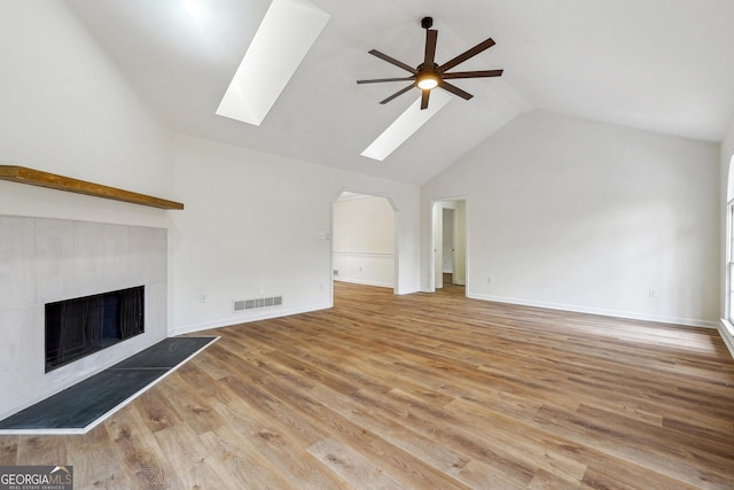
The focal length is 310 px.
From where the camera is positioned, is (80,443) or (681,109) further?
(681,109)

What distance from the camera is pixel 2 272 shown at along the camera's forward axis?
2.09 metres

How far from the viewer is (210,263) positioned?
4270 millimetres

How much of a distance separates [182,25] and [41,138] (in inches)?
57.5

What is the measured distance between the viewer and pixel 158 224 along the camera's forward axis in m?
3.77

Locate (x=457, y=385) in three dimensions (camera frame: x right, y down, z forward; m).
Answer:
(0.76, 1.18, 2.63)

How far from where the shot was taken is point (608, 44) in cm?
280

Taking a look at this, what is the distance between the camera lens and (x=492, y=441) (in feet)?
6.18

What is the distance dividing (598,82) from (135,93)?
519cm

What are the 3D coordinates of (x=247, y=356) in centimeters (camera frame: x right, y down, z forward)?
(-126, 117, 327)

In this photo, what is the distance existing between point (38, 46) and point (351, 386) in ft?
11.6

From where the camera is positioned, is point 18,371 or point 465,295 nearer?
point 18,371

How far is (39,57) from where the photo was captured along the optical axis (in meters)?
2.33

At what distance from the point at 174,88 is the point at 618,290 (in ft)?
22.4

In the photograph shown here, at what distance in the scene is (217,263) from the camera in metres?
4.33

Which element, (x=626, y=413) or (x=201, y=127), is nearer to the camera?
(x=626, y=413)

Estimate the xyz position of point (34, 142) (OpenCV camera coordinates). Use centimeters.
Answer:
(-246, -76, 231)

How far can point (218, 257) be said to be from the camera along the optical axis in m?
4.34

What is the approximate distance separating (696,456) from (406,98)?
173 inches

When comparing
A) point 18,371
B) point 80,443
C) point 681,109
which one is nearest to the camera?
point 80,443

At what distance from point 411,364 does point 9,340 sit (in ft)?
10.1

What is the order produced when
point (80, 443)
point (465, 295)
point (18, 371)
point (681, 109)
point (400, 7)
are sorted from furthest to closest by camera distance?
point (465, 295) → point (681, 109) → point (400, 7) → point (18, 371) → point (80, 443)

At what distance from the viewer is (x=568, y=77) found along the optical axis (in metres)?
3.81
